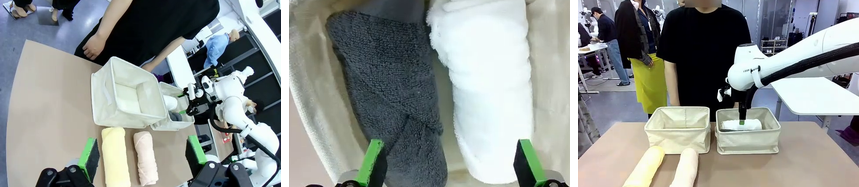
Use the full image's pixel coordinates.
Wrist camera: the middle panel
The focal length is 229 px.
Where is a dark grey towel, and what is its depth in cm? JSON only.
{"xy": [390, 105], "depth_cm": 17.9}
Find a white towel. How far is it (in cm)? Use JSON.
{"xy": [488, 99], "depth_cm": 20.0}
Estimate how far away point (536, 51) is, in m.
0.24
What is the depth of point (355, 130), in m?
0.19
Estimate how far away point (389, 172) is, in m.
0.20
